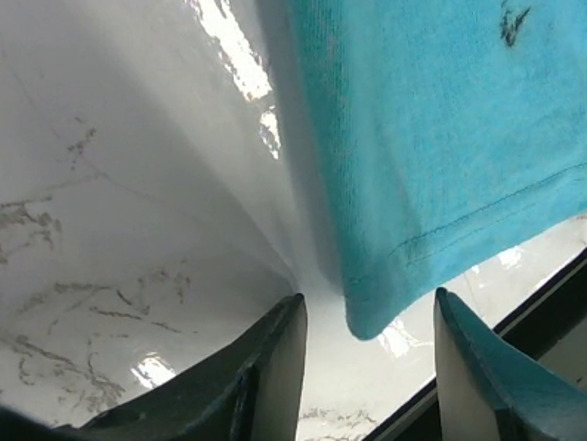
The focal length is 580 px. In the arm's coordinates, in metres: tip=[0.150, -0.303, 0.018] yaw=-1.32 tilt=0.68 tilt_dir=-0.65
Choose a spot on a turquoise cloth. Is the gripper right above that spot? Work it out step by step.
Turquoise cloth: at (457, 5)
Where the gripper would land: (357, 301)
Error right in the picture ≈ 0.029 m
Error up in the picture ≈ 0.071 m
Picture right, in the arm's axes = (cos(yaw), sin(yaw)) = (cos(-1.32), sin(-1.32)) = (0.248, -0.969)
Picture up, in the arm's axes = (-sin(yaw), cos(yaw)) = (0.969, 0.248)
Move = error right × picture right + error up × picture up = 0.029 × (0.248, -0.969) + 0.071 × (0.969, 0.248) = (0.076, -0.010) m
New position = tip + move = (0.150, -0.303) + (0.076, -0.010) = (0.226, -0.313) m
Distance to move = √(0.076² + (-0.010)²) = 0.077 m
Lined up (within 0.02 m)? 0.077 ≥ 0.02, so no
